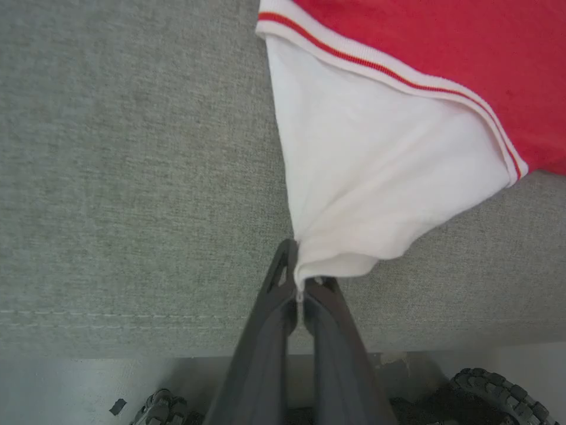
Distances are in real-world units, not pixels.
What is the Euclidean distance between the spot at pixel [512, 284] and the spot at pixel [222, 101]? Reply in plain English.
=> Best guess: 0.211 meters.
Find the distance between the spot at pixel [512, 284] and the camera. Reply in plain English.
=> 0.181 meters, roughly.
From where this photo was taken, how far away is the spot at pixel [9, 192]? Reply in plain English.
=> Approximately 0.111 meters.
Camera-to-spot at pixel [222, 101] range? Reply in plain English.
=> Somewhere near 0.122 meters.
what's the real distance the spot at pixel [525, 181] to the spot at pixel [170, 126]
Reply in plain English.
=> I'd say 0.199 meters.
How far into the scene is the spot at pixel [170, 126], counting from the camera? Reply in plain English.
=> That's 0.119 meters.
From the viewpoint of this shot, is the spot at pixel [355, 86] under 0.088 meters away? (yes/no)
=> no
